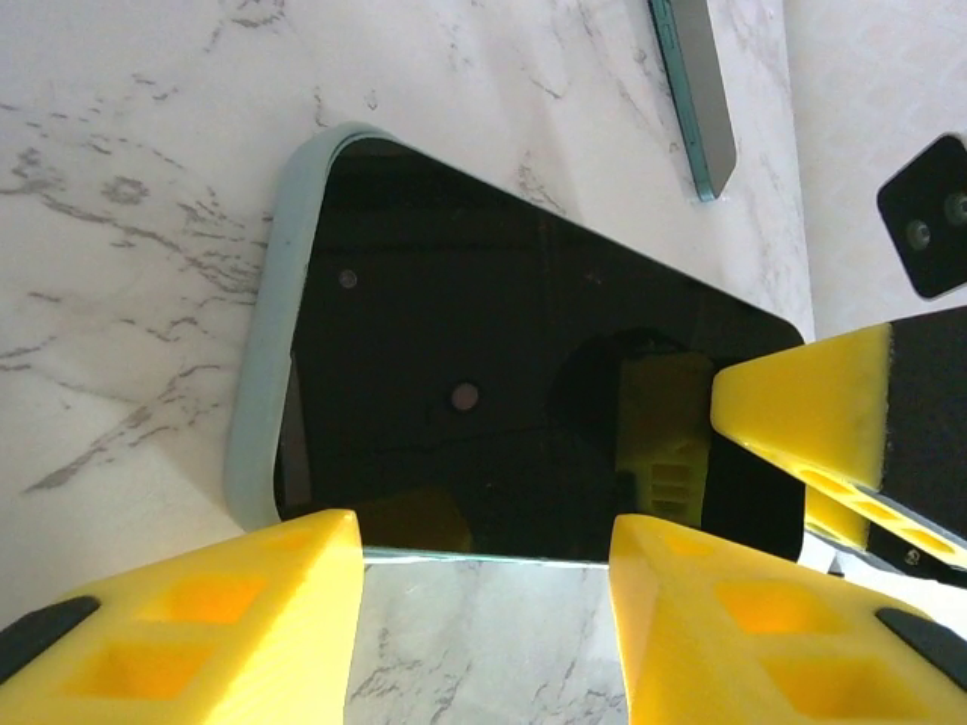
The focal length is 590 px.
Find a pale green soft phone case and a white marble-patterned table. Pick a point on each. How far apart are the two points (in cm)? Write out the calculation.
Pale green soft phone case: pixel (262, 378), depth ≈ 9.1 cm
White marble-patterned table: pixel (136, 183), depth ≈ 8.4 cm
Offset in the image plane ≈ 3.2 cm
Depth offset = 9.1 - 8.4 = 0.7 cm
Total distance = √(offset in the image plane² + depth offset²) = √(3.2² + 0.7²) = 3.3 cm
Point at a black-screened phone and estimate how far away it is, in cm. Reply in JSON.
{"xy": [514, 393], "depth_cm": 12.3}
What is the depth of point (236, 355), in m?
0.094
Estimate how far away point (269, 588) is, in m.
0.067
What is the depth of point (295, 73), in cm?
10.7
